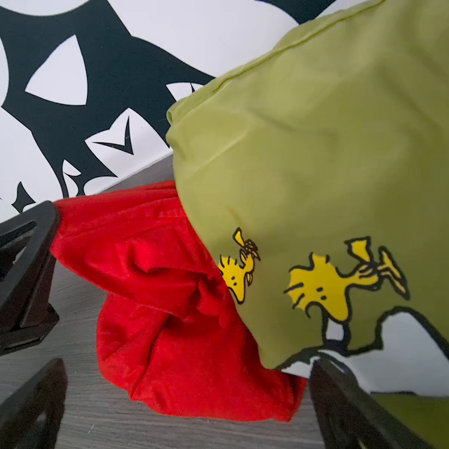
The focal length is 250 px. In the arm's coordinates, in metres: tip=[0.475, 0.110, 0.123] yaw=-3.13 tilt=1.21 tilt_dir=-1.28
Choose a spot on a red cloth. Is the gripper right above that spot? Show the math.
Red cloth: pixel (177, 351)
Going straight down, the gripper lands at: (269, 391)
Error right in the image ≈ -0.050 m
Error up in the image ≈ 0.023 m
Image right, in the arm's axes = (cos(yaw), sin(yaw)) = (cos(-3.13), sin(-3.13)) = (-1.000, -0.012)
Image up, in the arm's axes = (-sin(yaw), cos(yaw)) = (0.012, -1.000)
Move = error right × image right + error up × image up = -0.050 × (-1.000, -0.012) + 0.023 × (0.012, -1.000) = (0.050, -0.022) m
New position = tip + move = (0.475, 0.110) + (0.050, -0.022) = (0.525, 0.088) m
Distance to move = √(0.050² + (-0.022)²) = 0.055 m
Lined up (within 0.02 m)? 0.055 ≥ 0.02, so no
